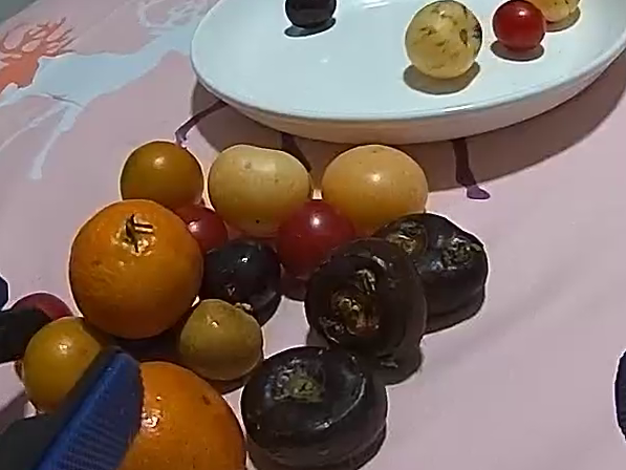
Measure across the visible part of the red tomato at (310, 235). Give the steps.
Real size ≈ 2.8 cm
Edge pixels: (280, 260), (340, 212)
Size in pixels = √((340 − 280)² + (260 − 212)²) = 77 px
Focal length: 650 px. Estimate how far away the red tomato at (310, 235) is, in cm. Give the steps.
Distance = focal length × real size / size in pixels = 650 × 2.8 / 77 = 23.6 cm
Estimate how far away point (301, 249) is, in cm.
23.1
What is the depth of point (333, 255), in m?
0.207
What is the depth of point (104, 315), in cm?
18.8
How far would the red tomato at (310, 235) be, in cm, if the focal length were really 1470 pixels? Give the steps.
Distance = focal length × real size / size in pixels = 1470 × 2.8 / 77 = 53.5 cm
